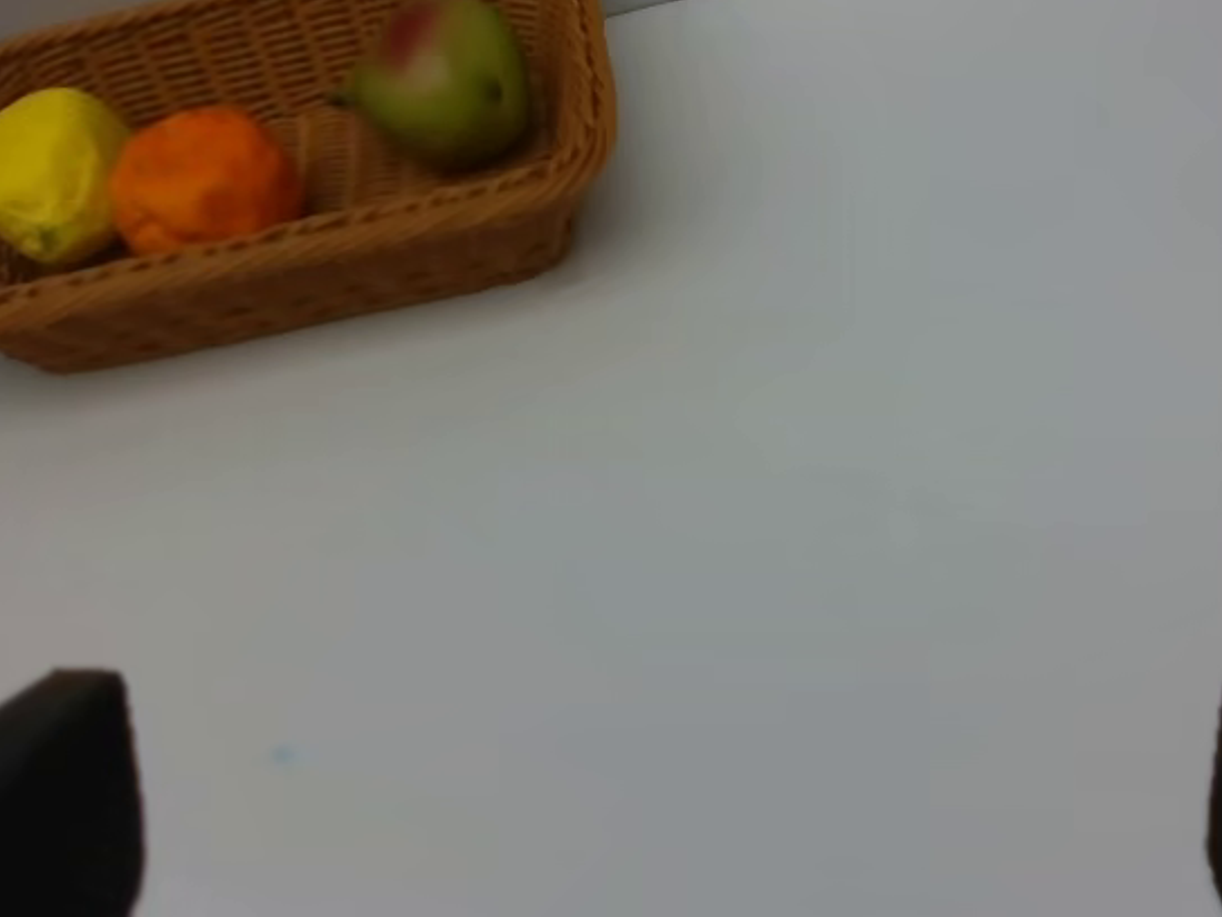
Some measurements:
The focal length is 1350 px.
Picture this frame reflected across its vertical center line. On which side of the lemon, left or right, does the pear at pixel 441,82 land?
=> Left.
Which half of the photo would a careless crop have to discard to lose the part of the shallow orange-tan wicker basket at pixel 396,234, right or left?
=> Left.
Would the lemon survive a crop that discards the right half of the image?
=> Yes.
